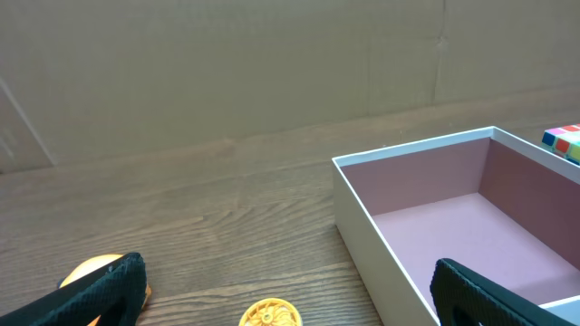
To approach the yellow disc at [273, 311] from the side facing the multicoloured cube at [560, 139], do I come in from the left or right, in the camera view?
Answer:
right
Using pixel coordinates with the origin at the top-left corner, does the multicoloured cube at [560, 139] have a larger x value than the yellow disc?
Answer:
yes
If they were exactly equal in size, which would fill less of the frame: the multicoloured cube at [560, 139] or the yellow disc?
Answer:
the multicoloured cube
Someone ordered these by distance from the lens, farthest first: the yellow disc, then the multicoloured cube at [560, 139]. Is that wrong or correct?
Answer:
wrong
